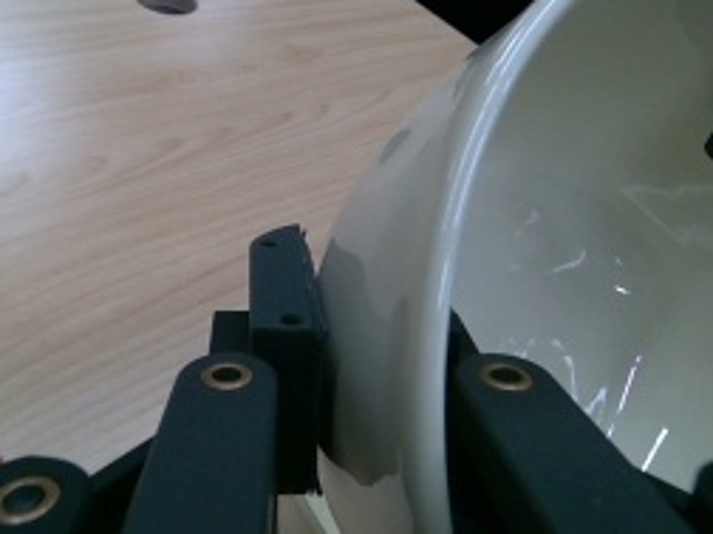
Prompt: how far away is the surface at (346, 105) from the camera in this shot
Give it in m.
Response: It's 0.440 m away.

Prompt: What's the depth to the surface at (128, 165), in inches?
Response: I'd estimate 12.9 in.

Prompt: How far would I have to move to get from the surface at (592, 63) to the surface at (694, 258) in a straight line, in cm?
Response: Roughly 6.9 cm in a straight line.

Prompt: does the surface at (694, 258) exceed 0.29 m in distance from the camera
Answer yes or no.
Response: No

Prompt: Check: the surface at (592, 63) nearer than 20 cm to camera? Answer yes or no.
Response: Yes

